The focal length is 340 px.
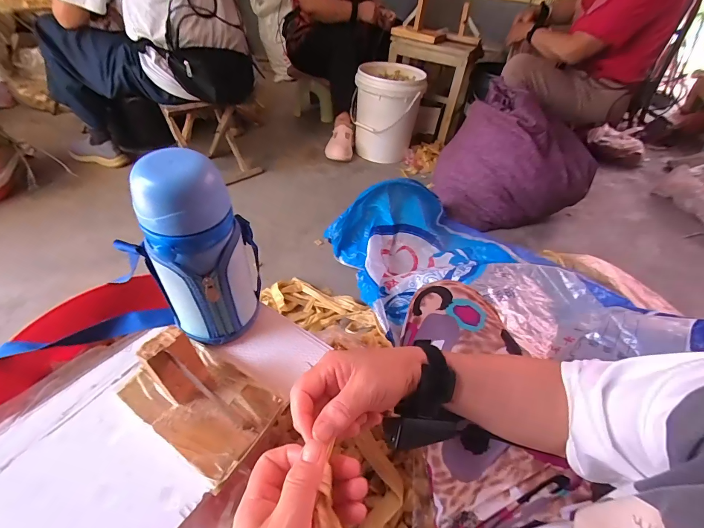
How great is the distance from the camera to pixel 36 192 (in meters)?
1.178

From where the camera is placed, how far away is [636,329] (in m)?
0.586

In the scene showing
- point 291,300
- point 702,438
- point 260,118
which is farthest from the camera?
point 260,118

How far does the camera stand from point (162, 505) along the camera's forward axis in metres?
0.280

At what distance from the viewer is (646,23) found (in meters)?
1.150

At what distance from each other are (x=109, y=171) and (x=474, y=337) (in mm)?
1457

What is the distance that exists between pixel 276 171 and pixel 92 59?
0.648 metres

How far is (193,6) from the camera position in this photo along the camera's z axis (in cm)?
93.6

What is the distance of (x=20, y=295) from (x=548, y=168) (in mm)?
1566

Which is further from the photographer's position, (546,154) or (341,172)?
(341,172)

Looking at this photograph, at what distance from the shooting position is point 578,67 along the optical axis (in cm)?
127.9

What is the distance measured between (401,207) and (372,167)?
1.813 ft

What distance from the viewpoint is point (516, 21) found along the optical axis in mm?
1386

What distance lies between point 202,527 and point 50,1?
53.95 inches

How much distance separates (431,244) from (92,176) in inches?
50.21

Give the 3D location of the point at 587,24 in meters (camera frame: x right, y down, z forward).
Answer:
(0.838, -0.853, 1.196)

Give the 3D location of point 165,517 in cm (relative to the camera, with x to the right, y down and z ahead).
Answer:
(-15.2, 20.7, 27.4)

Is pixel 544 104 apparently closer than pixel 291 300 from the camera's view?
No

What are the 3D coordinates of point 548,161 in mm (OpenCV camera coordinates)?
(643, -335, 1098)

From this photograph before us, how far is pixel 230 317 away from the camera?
373mm

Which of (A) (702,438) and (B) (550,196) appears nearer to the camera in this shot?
(A) (702,438)

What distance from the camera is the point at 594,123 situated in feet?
4.456

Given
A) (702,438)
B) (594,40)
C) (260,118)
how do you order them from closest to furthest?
(702,438), (594,40), (260,118)
